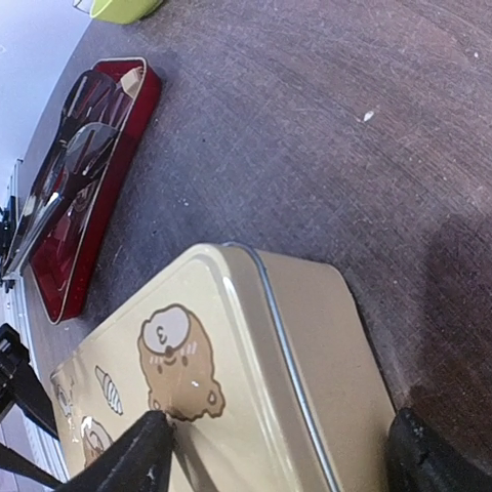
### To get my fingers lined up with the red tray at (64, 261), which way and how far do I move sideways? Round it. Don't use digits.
Twenty-one centimetres to the left.

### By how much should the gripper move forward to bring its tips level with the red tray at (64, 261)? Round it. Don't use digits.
Twenty centimetres.

